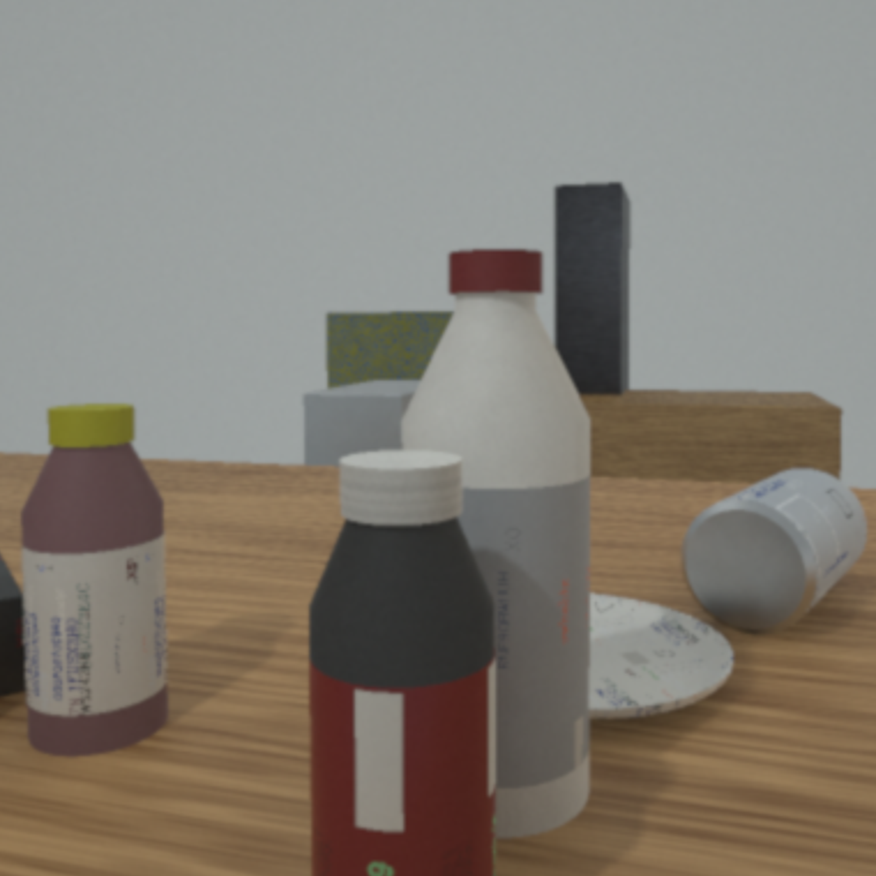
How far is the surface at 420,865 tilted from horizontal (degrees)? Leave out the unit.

90

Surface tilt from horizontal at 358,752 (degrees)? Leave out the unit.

90

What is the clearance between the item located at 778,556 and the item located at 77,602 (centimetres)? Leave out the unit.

25.0

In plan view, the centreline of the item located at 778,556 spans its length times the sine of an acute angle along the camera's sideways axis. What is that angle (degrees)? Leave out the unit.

37

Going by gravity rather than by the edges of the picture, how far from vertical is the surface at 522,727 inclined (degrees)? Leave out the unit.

0

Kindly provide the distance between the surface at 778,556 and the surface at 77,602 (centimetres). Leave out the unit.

30.5

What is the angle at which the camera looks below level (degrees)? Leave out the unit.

7

